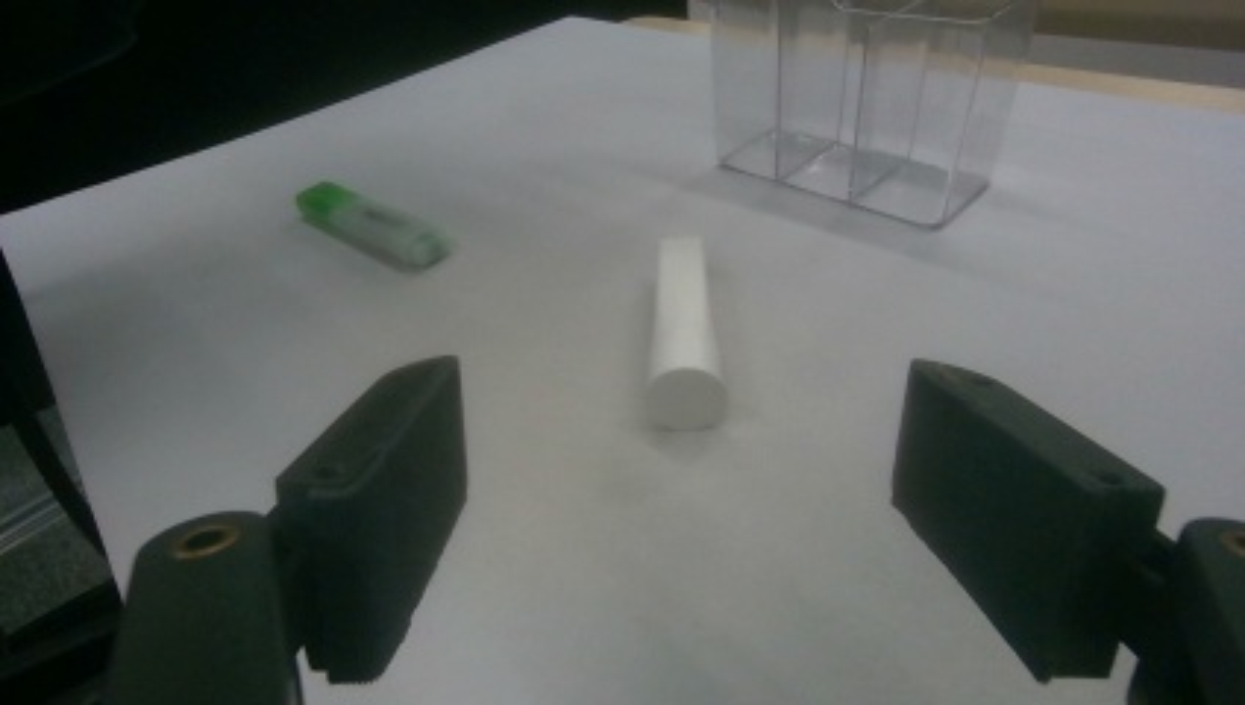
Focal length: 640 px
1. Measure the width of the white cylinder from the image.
0.020m
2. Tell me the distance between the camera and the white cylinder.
0.202m
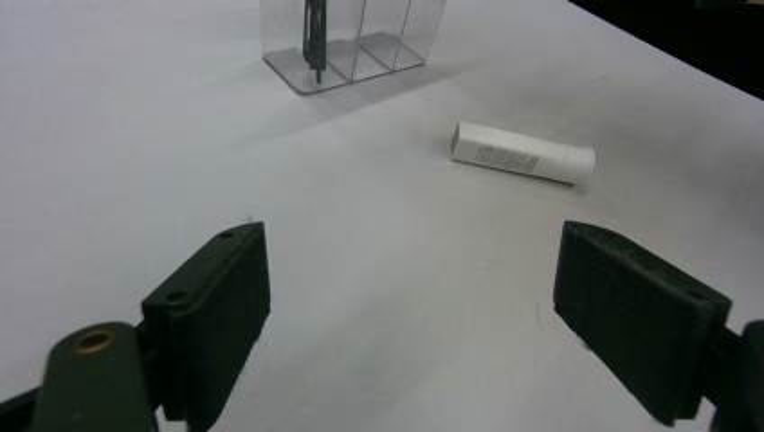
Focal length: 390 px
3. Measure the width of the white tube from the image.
0.022m
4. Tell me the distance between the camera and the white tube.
0.247m
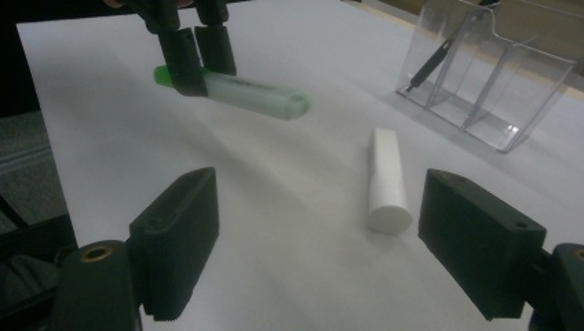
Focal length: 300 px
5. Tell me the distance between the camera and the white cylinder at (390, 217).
0.185m
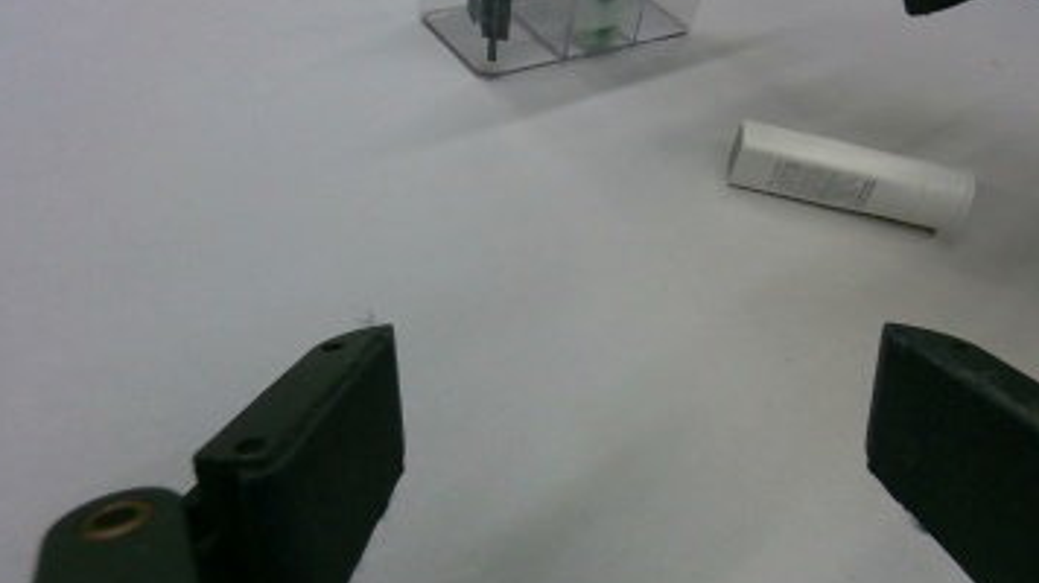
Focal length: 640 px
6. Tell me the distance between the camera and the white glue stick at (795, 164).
0.237m
